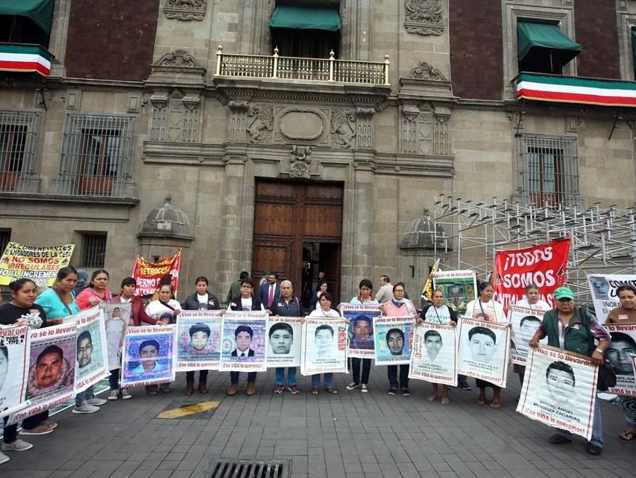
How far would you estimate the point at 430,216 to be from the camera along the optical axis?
51.0 feet

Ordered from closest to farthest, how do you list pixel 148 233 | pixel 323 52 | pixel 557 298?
pixel 557 298 → pixel 148 233 → pixel 323 52

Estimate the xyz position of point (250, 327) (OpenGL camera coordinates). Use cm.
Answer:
(-120, -159, -761)

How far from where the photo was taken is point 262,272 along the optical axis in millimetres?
15648

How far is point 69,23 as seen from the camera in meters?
16.9

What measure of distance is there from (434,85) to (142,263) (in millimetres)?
12571

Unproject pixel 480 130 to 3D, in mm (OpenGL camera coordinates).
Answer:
(6435, 4290, -16404)

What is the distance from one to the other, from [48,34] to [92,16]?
1.89m

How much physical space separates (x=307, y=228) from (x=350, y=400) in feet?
30.2

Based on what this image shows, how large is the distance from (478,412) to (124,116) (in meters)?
15.7

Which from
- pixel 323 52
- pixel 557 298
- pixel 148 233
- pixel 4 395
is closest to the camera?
pixel 4 395

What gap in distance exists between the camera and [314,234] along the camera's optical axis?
52.2 feet

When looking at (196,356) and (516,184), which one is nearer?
(196,356)

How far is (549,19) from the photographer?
17.4 metres

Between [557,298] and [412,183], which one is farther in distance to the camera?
[412,183]

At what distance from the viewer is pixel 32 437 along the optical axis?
5.56 metres

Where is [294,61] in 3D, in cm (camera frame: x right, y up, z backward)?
(-91, 682, -1621)

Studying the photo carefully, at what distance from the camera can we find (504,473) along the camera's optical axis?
15.1ft

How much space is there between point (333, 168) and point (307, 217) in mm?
2093

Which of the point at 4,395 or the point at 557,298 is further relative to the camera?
the point at 557,298

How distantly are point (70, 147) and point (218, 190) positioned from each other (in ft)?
19.2

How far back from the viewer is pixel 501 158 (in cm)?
1633

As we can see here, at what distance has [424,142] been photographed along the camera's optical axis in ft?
52.7
